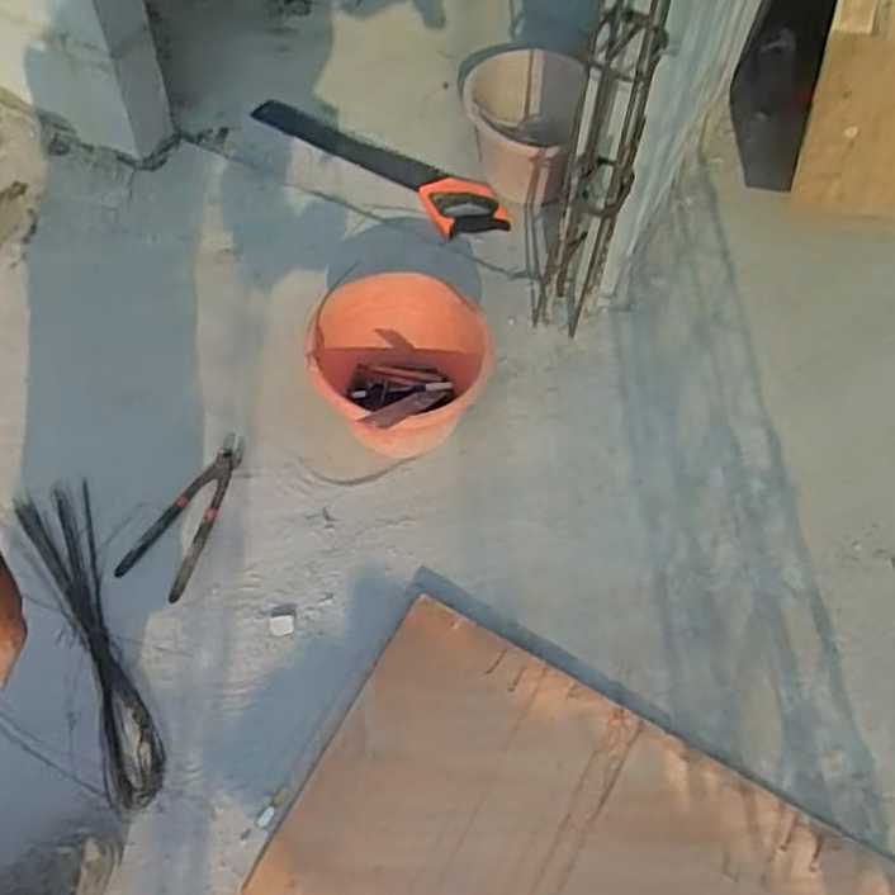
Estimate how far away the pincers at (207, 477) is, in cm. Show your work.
Edges: (243, 446), (169, 594)
Real size ≈ 22.3 cm
Apparent size = sqrt((243 - 169)^2 + (594 - 446)^2) = 165 px
Focal length ≈ 850 px
Distance = focal length * real size / apparent size = 850 * 22.3 / 165 = 114.9 cm
